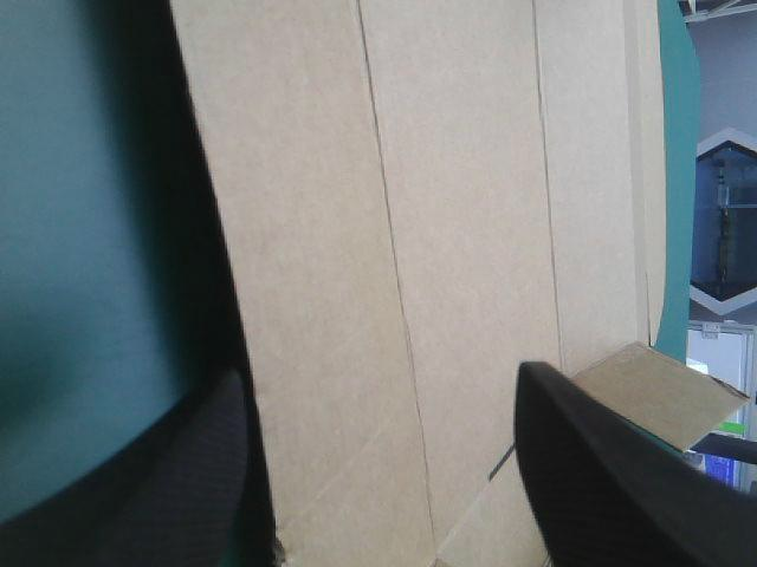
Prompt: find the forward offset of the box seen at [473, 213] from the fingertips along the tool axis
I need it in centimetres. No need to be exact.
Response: I'd say 18 centimetres.

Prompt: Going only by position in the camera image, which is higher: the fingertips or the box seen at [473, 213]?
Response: The box seen at [473, 213] is higher in the camera image.

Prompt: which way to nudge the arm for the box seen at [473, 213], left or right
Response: Easy: right.

